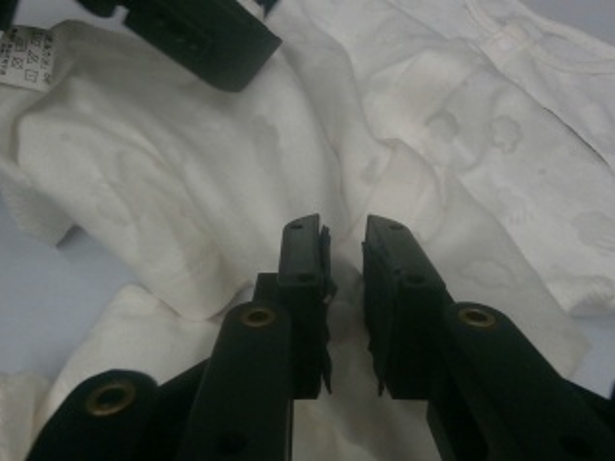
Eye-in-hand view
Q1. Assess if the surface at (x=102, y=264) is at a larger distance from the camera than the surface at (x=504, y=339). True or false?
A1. True.

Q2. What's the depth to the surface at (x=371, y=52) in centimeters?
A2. Approximately 21.1 cm.

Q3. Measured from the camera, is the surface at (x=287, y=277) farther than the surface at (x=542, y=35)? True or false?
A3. False.

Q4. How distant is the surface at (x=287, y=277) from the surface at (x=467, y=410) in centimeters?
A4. Approximately 3.6 cm.

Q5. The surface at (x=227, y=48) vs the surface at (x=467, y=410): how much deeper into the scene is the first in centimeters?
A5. Approximately 5.7 cm.

